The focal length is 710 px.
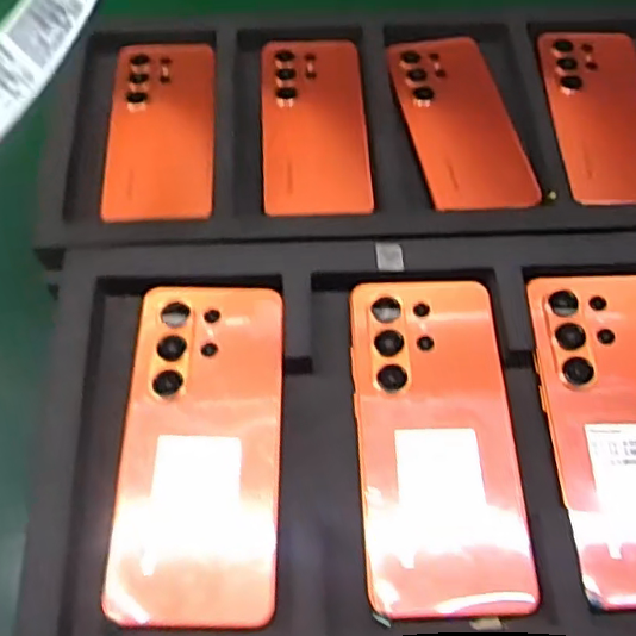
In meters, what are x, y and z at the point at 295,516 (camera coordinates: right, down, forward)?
(-0.011, 0.096, 0.346)

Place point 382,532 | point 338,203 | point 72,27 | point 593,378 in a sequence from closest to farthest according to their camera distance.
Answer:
point 72,27 → point 382,532 → point 593,378 → point 338,203

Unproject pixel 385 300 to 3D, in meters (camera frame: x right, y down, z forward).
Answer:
(0.037, -0.009, 0.393)

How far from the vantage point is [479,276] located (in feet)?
1.290

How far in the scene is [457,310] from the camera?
1.286 feet

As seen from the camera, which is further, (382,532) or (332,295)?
(332,295)

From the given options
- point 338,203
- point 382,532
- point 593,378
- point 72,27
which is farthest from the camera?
point 338,203

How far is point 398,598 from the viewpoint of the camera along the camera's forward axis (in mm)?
330

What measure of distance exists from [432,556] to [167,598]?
12.4cm

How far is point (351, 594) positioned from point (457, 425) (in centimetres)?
9.9

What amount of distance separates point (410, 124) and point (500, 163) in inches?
2.89

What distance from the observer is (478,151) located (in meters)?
0.522

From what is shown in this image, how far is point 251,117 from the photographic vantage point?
53.7cm

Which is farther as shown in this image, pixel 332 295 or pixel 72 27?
pixel 332 295

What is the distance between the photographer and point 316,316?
397 millimetres

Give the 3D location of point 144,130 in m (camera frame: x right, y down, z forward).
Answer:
(-0.129, -0.140, 0.529)

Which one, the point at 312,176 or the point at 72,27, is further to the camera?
the point at 312,176

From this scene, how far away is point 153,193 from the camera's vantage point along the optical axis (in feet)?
1.654

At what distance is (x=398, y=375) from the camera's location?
0.376 m

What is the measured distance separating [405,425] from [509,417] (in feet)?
0.177

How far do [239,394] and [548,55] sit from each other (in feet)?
1.288

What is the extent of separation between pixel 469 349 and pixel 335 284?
0.082m

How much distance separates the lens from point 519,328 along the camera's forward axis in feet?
1.270
